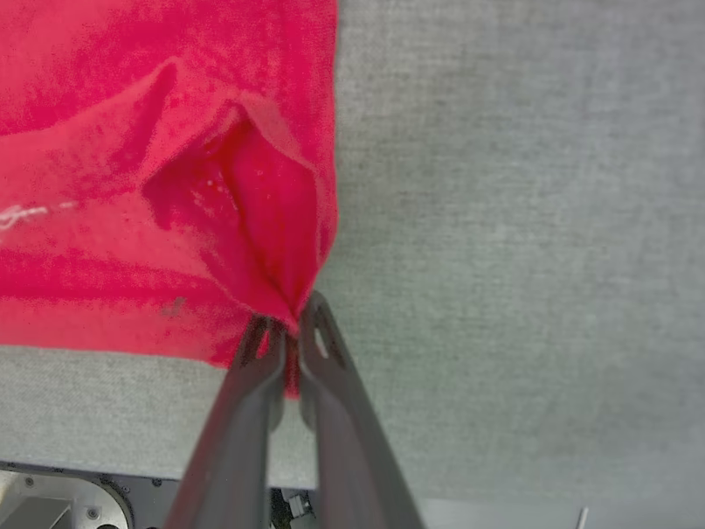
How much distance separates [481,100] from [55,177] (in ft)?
0.339

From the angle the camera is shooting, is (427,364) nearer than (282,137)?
No

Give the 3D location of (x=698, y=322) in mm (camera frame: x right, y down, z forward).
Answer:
(91, 15, 124)

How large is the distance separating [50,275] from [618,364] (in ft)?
0.512

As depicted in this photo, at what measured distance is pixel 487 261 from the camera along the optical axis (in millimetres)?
116

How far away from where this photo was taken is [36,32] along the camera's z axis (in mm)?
88

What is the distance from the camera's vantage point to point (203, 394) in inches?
4.68

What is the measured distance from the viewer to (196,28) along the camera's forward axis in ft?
0.299

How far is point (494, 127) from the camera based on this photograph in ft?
0.361

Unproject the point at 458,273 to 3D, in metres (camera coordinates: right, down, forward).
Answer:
(0.027, 0.002, 0.117)

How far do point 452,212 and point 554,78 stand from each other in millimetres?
38

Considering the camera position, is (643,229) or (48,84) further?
(643,229)

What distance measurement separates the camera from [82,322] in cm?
10.7

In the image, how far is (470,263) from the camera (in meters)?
0.116

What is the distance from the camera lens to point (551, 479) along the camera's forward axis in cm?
13.4

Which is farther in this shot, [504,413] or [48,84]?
[504,413]

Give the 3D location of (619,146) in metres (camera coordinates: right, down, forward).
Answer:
(0.064, -0.029, 0.113)

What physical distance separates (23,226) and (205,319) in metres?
0.052

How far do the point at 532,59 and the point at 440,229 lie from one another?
44 mm

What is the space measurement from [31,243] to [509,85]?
12.6 cm

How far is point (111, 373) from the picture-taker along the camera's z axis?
0.379ft
